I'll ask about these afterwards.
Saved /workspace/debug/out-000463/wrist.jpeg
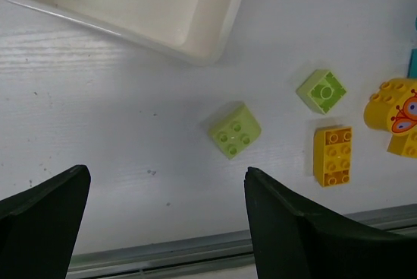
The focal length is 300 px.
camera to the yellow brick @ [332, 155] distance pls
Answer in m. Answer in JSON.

{"answer_m": 0.307}

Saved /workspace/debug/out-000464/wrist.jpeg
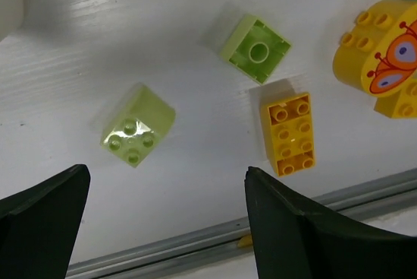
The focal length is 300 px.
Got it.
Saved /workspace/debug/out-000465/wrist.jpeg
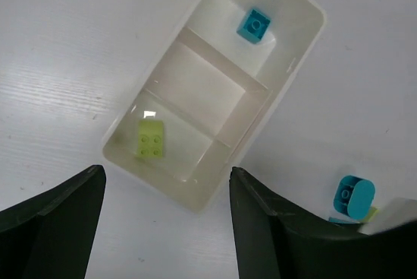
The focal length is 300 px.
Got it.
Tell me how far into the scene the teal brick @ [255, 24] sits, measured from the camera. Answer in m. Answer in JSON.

{"answer_m": 0.404}

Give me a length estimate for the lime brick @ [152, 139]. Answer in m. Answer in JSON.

{"answer_m": 0.050}

